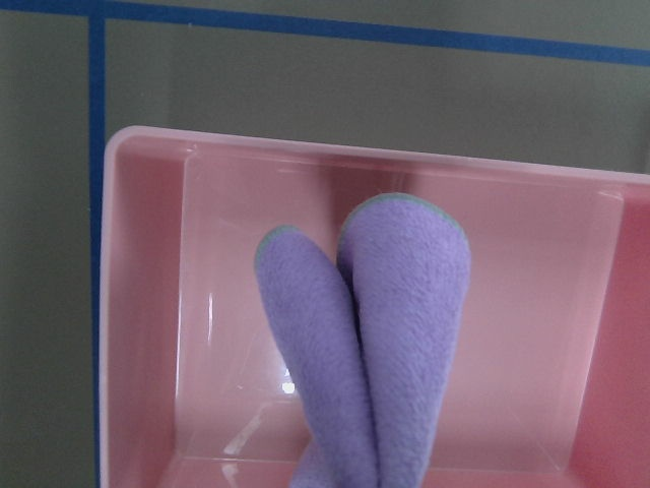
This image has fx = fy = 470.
By my estimate, the spot at pixel (86, 380) is 33.5 cm from the camera.
From where the picture was taken, the spot at pixel (562, 127) is about 31.7 cm away.
The distance between the lens and the spot at pixel (589, 92) is 31.3 cm.
Going straight from the spot at pixel (635, 163) to the spot at pixel (5, 447) covers 49.5 cm.
